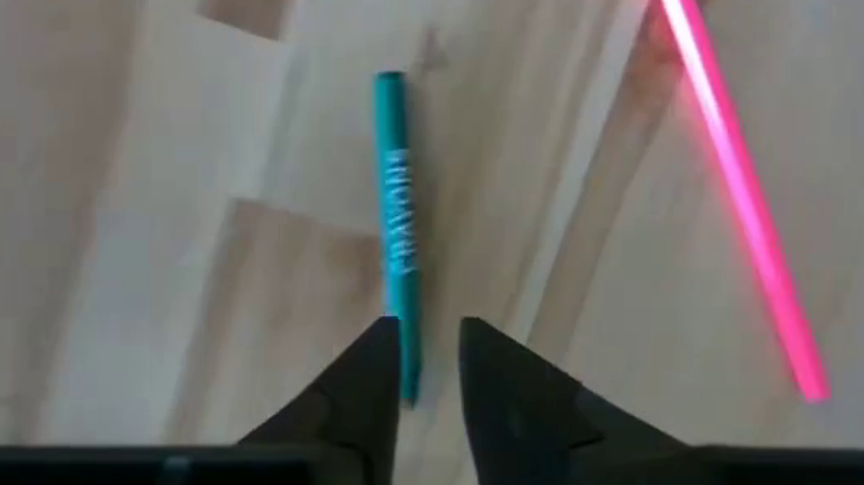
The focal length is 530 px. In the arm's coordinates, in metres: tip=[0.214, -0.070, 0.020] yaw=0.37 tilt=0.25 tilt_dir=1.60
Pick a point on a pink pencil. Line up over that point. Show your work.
Pink pencil: at (686, 31)
Going straight down, the gripper lands at: (416, 308)
Error right in the picture ≈ 0.072 m
Error up in the picture ≈ 0.072 m
Picture right, in the arm's axes = (cos(yaw), sin(yaw)) = (cos(0.37), sin(0.37)) = (0.932, 0.362)
Picture up, in the arm's axes = (-sin(yaw), cos(yaw)) = (-0.362, 0.932)
Move = error right × picture right + error up × picture up = 0.072 × (0.932, 0.362) + 0.072 × (-0.362, 0.932) = (0.041, 0.093) m
New position = tip + move = (0.214, -0.070) + (0.041, 0.093) = (0.255, 0.023) m
Length of the move = √(0.041² + 0.093²) = 0.102 m
Lined up before the move (within 0.02 m)? 0.102 ≥ 0.02, so no
